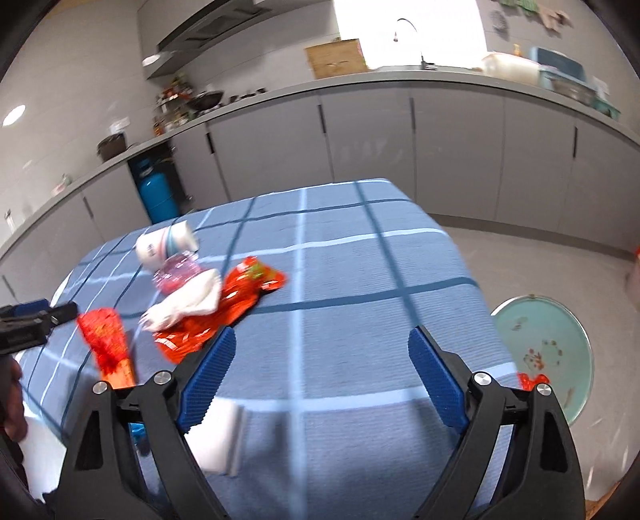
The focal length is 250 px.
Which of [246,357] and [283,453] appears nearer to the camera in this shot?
[283,453]

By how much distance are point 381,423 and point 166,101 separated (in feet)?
8.701

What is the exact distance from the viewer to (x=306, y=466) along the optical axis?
12.0 centimetres

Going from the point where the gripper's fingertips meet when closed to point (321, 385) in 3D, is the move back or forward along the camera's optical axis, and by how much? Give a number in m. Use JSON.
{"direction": "forward", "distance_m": 0.042}

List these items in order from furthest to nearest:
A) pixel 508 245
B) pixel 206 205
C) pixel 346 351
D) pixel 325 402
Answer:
pixel 206 205, pixel 508 245, pixel 346 351, pixel 325 402

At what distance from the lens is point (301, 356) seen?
0.647 feet

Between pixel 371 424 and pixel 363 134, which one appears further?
pixel 363 134

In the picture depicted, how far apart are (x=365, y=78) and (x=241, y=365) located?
113.6cm

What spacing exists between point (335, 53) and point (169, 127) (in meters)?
1.438

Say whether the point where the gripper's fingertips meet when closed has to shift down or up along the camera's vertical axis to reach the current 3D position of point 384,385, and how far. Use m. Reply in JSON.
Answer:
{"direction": "down", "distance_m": 0.053}

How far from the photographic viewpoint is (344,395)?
161mm

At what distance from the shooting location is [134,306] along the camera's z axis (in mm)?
286

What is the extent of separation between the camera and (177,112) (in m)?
1.791

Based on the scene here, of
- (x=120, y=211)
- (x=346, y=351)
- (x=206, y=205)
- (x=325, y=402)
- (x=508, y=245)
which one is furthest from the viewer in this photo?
(x=206, y=205)

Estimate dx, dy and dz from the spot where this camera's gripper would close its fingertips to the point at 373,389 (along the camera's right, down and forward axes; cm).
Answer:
(3.7, 5.5, 3.1)

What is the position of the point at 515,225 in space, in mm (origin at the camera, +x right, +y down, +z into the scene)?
(985, -193, 955)

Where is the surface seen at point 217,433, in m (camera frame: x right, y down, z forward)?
(-0.067, 0.110, 0.121)

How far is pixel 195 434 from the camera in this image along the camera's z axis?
12.0 cm

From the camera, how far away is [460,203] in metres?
1.041

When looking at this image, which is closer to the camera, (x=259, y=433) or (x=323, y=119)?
(x=259, y=433)

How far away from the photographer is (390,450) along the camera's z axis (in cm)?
12.0

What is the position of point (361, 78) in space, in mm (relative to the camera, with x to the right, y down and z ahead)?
(176, -810, 852)

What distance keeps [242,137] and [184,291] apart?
1.360m

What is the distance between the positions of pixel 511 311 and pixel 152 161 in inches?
88.46

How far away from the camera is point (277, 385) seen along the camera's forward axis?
0.577 ft

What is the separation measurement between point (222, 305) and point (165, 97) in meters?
2.521

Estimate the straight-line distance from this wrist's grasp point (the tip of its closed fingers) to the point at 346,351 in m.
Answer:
0.076
